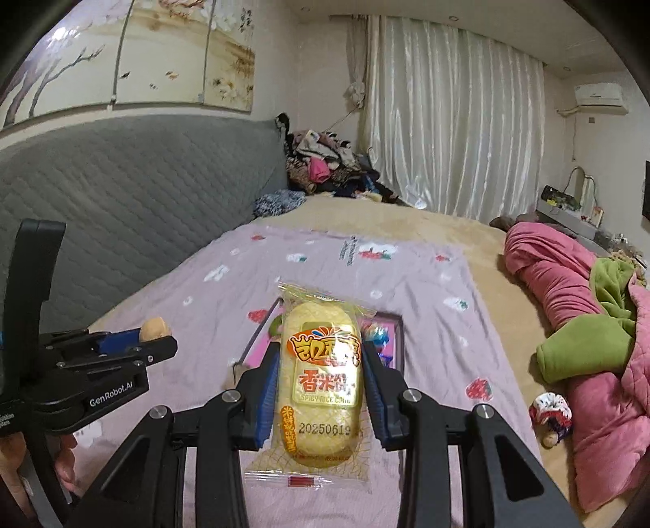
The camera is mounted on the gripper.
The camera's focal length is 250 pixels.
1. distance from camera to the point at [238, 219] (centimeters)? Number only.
122.6
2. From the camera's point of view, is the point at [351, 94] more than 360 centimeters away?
No.
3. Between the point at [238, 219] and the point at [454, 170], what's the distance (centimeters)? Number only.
226.5
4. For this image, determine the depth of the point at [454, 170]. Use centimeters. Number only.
220.0
